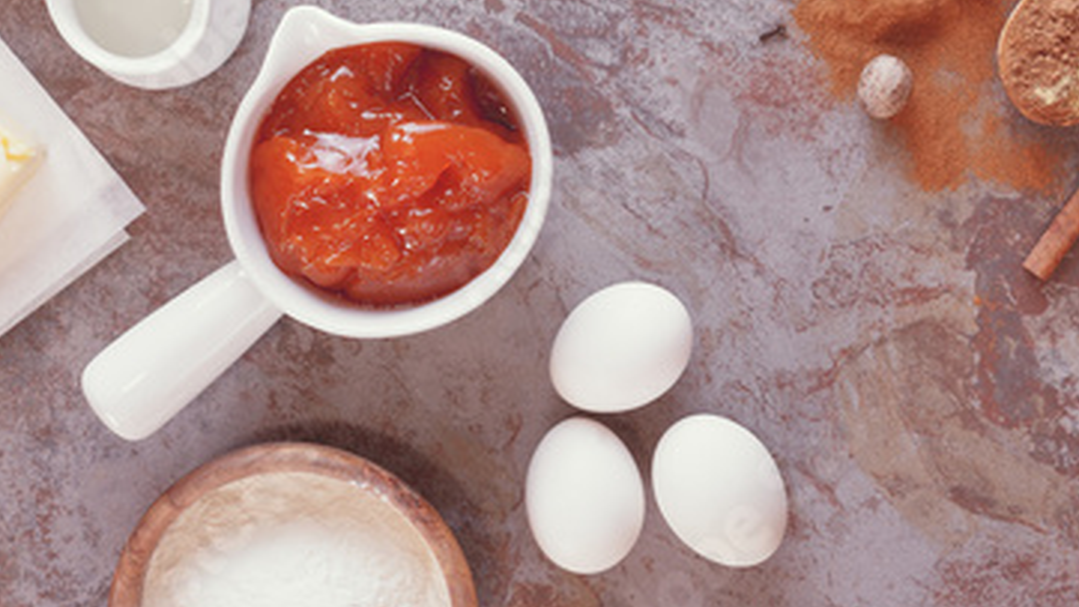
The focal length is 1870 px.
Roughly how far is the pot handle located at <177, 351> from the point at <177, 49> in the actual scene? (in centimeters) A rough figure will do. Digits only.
11
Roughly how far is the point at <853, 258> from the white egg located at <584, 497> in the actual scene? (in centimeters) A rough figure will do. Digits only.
14
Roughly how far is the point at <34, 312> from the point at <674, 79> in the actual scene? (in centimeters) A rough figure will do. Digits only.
26
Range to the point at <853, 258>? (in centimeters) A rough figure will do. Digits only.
71
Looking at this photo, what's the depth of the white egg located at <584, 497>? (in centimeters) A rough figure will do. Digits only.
66
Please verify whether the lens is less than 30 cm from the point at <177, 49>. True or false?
false
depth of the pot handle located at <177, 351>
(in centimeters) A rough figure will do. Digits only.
63
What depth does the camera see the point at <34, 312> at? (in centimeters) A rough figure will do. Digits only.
71
